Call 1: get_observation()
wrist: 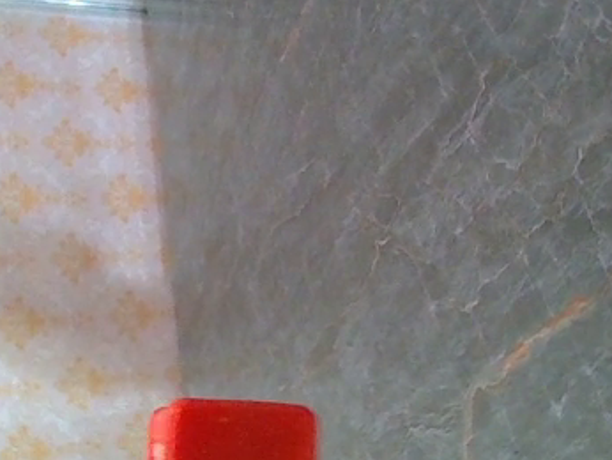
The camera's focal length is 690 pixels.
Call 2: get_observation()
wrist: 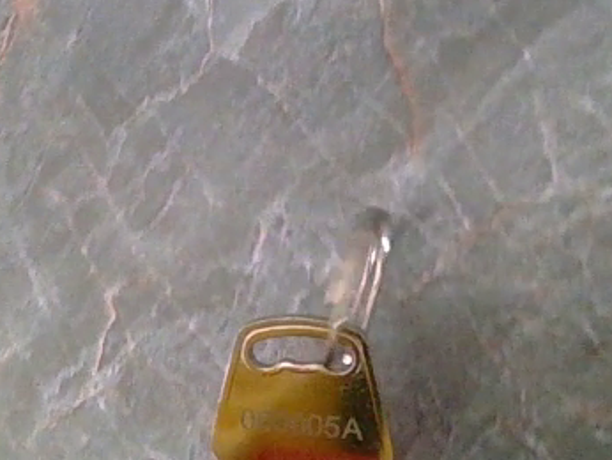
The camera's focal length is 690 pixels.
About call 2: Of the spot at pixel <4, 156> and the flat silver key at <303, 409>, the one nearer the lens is the flat silver key at <303, 409>.
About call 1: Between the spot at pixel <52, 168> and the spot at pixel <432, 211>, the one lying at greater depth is the spot at pixel <52, 168>.
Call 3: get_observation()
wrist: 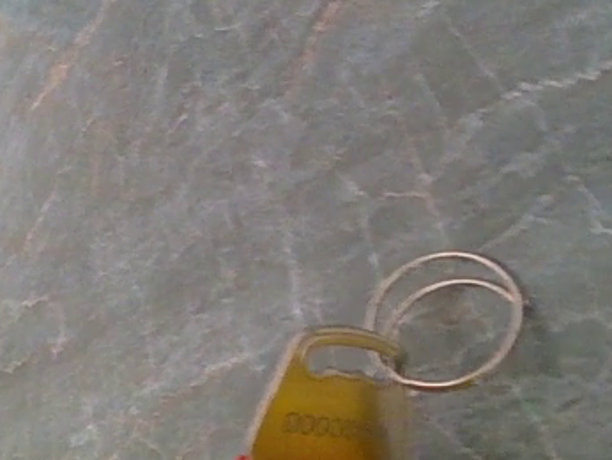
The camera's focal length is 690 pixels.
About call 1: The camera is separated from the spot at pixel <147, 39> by 0.83 meters.
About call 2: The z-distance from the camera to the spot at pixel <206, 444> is 0.13 meters.
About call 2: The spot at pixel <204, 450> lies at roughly 0.13 meters from the camera.
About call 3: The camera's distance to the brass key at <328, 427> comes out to 0.10 meters.
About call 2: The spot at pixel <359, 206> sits 0.11 meters from the camera.
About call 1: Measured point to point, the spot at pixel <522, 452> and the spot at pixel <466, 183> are 0.11 meters apart.
